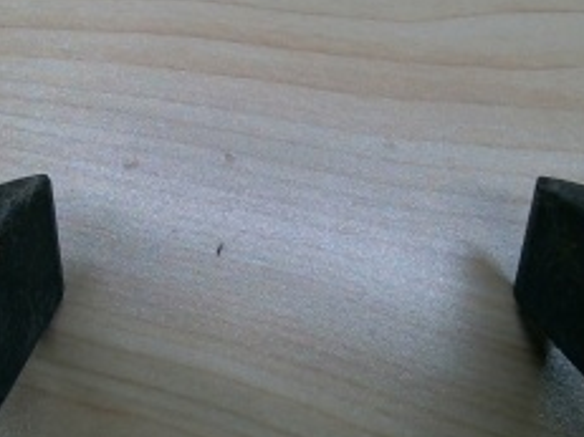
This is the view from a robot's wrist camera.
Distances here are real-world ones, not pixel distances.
dist the point at column 481, row 392 to the point at column 405, row 54? No need to be exact. Write numbers in words.
seven centimetres
From where this photo was taken, how far away is the point at column 357, row 317? No need to be exact. Write numbers in words.
ten centimetres
Find the real distance, not the image one, between the point at column 178, row 205 and the point at column 479, row 332. No need to be exact. Write numbers in words.
six centimetres
Does the point at column 405, row 54 appear closer to the camera than the point at column 481, row 392 in this picture?
no
Can you tell me which is farther away, the point at column 249, row 94 or the point at column 1, row 223?
the point at column 249, row 94
How far is the point at column 479, row 332 from where the picture was taken? No need to be exact. Write numbers in words.
ten centimetres
How far does the point at column 178, row 205 lie from the point of view of this shot? No need to be exact. Write numbers in words.
eleven centimetres
